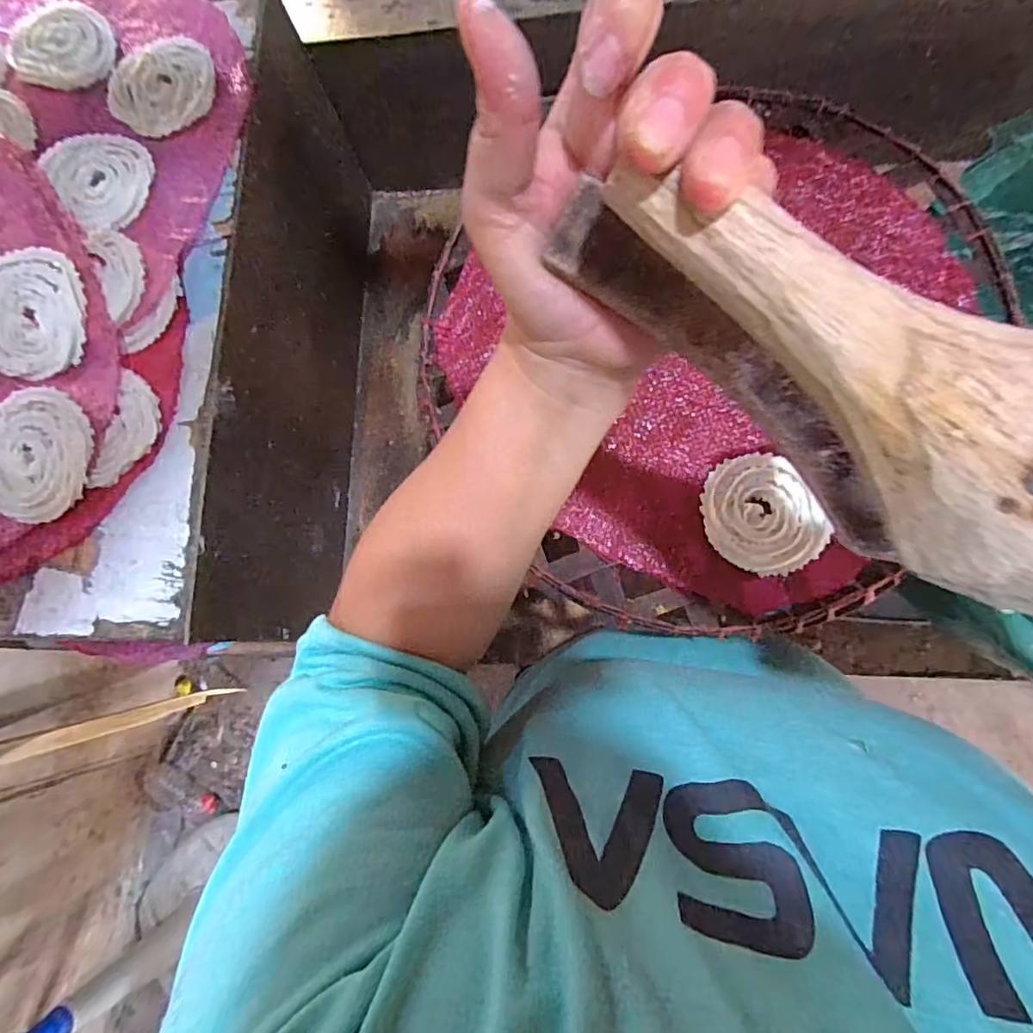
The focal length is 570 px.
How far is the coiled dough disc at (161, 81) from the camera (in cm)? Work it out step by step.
Endpoints: (107, 87), (216, 87)
Real span ≈ 8.2 cm
Span in pixels = 216 - 107 = 109 px
Distance = focal length · real span / span in pixels = 570 · 8.2 / 109 = 42.9 cm
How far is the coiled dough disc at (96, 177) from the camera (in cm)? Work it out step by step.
Endpoints: (39, 166), (155, 166)
Real span ≈ 8.4 cm
Span in pixels = 155 - 39 = 116 px
Distance = focal length · real span / span in pixels = 570 · 8.4 / 116 = 41.3 cm
